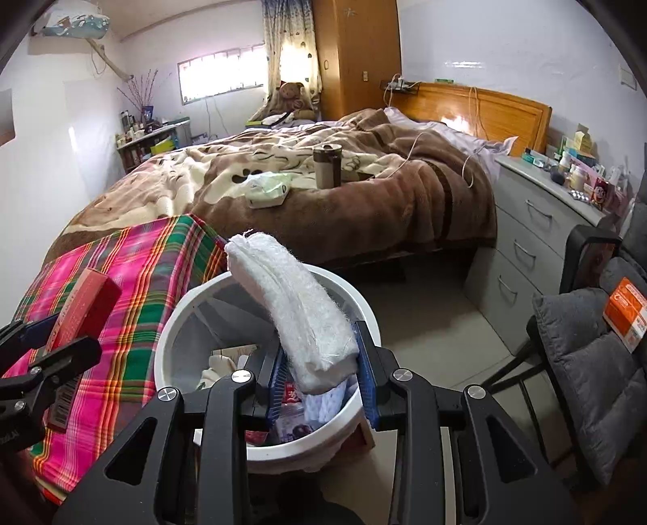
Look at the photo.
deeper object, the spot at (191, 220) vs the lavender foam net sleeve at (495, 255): no lavender foam net sleeve visible
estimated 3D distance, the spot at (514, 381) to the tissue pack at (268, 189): 961 mm
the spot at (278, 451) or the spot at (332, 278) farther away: the spot at (332, 278)
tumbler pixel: (327, 165)
